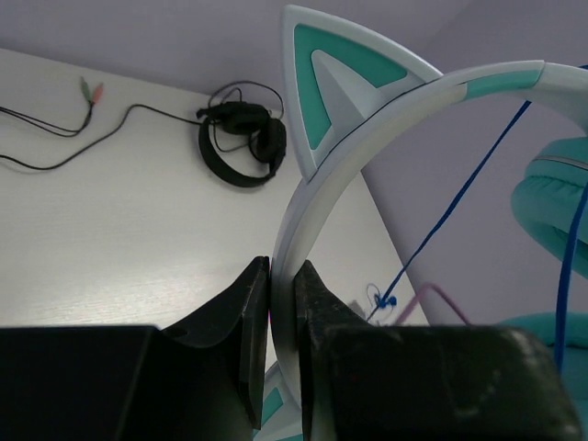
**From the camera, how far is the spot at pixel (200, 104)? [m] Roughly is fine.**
0.69 m

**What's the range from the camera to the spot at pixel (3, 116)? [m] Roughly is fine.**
0.46 m

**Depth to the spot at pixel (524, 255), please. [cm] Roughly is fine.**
69 cm

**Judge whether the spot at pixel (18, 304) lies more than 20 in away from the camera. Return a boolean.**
False

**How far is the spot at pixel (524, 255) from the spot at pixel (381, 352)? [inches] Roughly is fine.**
31 in

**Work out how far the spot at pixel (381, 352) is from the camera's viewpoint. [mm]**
32 mm

